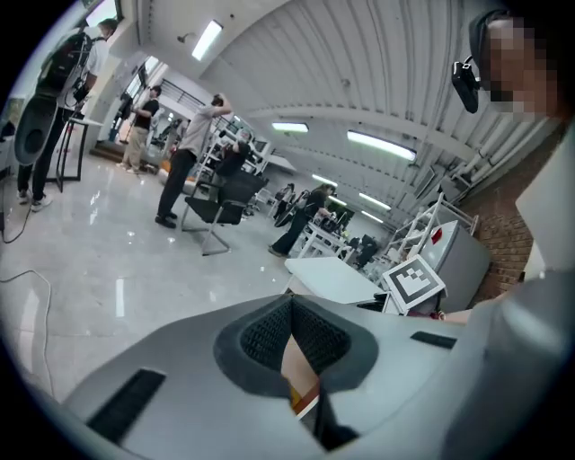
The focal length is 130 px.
Input: What distance separates pixel 401,213 from the camera? Use meters.
Output: 3.95 m
Input: What's the spatial distance between pixel 185,255 and pixel 383,224? Use meters.
Output: 5.51 m
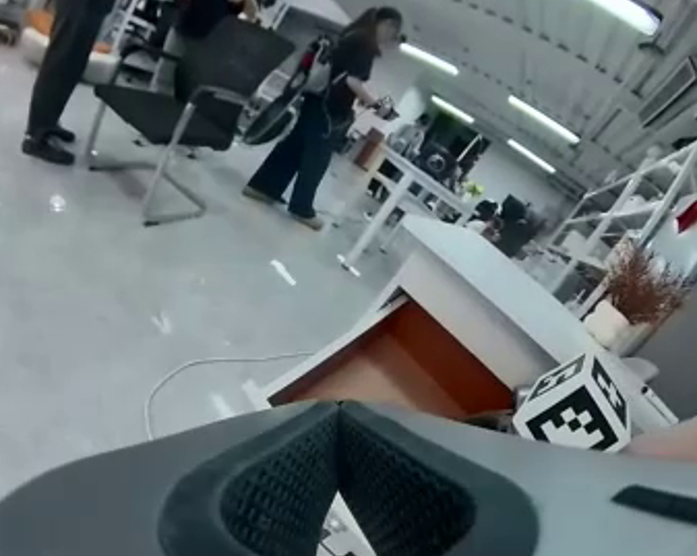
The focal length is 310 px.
Input: What distance separates pixel 170,408 from the camera? Use meters.
Output: 0.71 m
Input: What's the spatial distance between pixel 77,428 and pixel 92,160? Use meters.
Output: 1.33 m
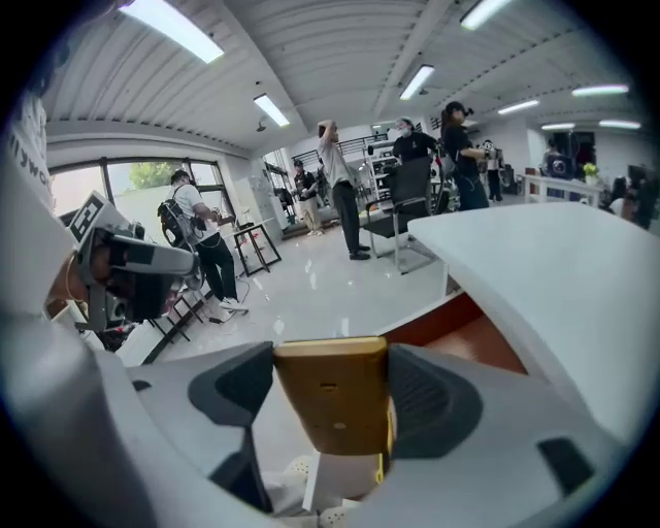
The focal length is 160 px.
Input: What distance separates pixel 257,207 from the camera? Use meters.
Output: 3.29 m
Input: What's the spatial distance between pixel 419,278 and pixel 257,207? Use meters.
Output: 3.53 m
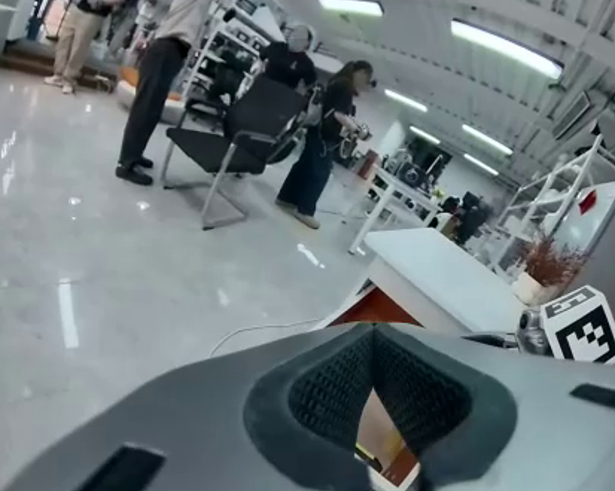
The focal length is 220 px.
Input: What distance separates pixel 474,328 from the camera? Use meters.
Output: 0.27 m
Input: What's the spatial distance between pixel 234,276 and pixel 474,328? Use meters.
Output: 1.14 m
